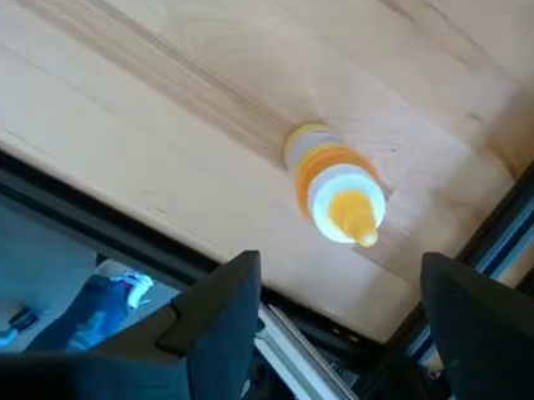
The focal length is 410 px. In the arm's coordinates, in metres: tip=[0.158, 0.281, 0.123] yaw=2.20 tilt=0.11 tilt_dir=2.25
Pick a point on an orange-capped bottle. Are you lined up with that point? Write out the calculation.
Orange-capped bottle: at (332, 196)
Where the gripper would land: (323, 209)
Offset right in the image: about 0.004 m
Offset up in the image: about 0.005 m
Image right, in the arm's axes = (cos(yaw), sin(yaw)) = (cos(2.20), sin(2.20)) = (-0.589, 0.808)
Image up, in the arm's axes = (-sin(yaw), cos(yaw)) = (-0.808, -0.589)
Move = offset right * image right + offset up * image up = 0.004 * (-0.589, 0.808) + 0.005 * (-0.808, -0.589) = (-0.006, 0.000) m
Goal = tip + move = (0.158, 0.281) + (-0.006, 0.000) = (0.152, 0.281) m
Distance to move = sqrt((-0.006)^2 + 0.000^2) = 0.006 m
Lined up (within 0.02 m)? 0.006 < 0.02, so yes
